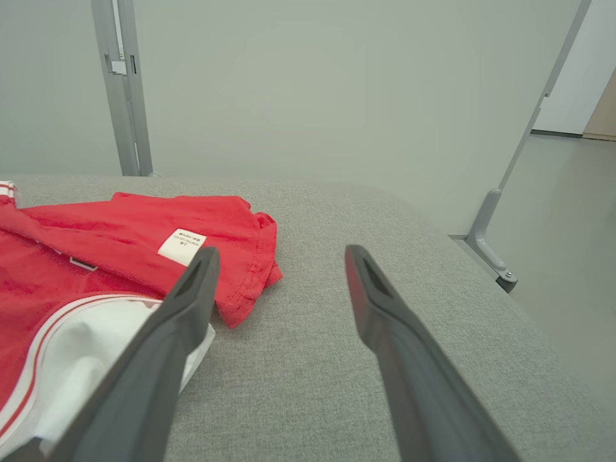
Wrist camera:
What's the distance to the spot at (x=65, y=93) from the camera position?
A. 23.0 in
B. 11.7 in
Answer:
A. 23.0 in
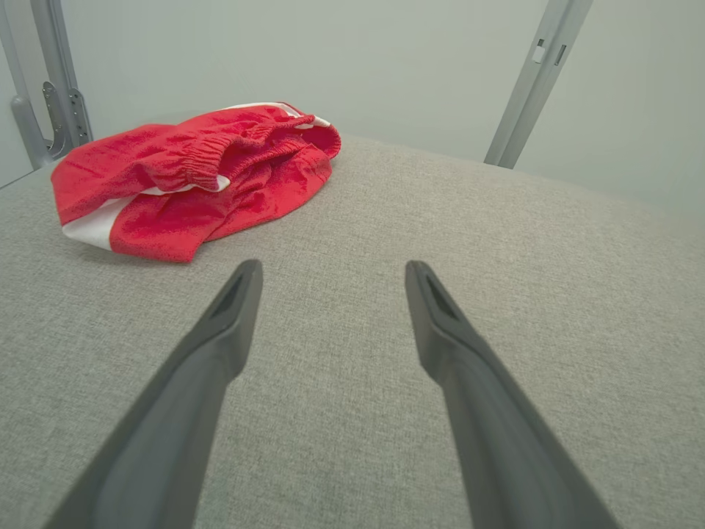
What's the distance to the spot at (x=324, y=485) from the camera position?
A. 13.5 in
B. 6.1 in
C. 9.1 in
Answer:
B. 6.1 in
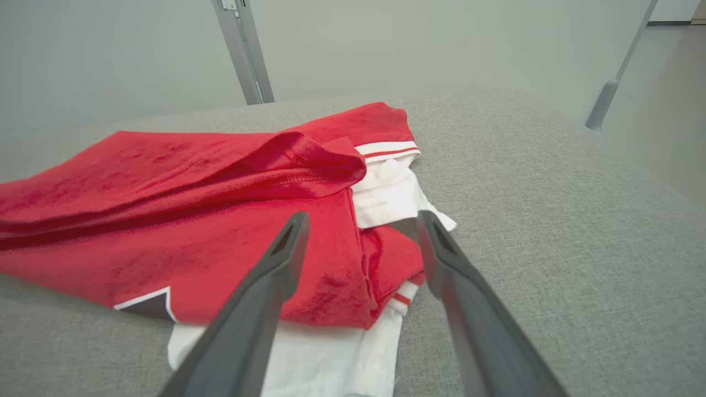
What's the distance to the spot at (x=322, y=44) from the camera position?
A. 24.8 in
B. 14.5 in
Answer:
A. 24.8 in
